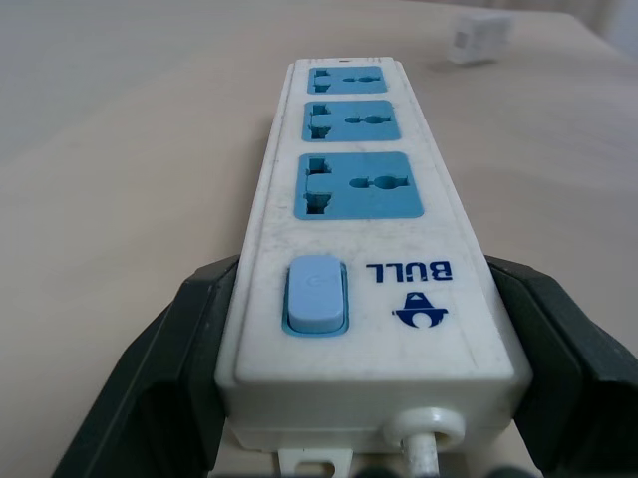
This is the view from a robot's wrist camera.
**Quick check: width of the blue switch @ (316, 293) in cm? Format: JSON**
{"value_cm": 1.2}

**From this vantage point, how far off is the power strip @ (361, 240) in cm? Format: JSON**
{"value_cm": 9.2}

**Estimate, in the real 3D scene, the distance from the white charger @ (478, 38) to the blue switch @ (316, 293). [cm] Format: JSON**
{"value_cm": 30.2}

